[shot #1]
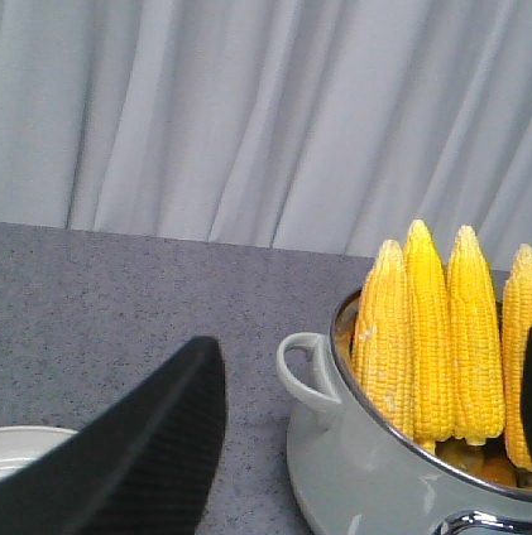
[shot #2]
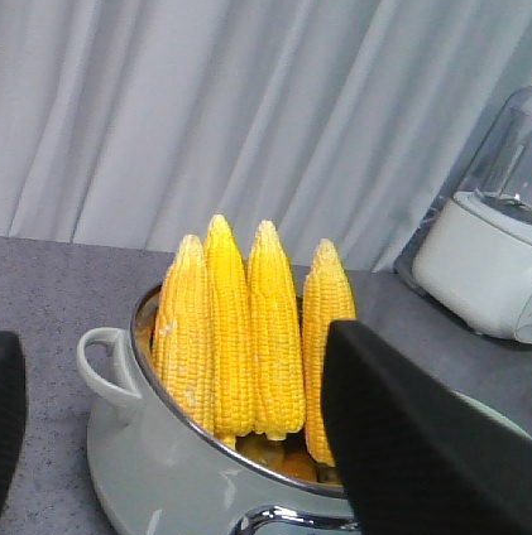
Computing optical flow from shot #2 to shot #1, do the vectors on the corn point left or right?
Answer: right
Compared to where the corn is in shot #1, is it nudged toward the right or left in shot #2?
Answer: left
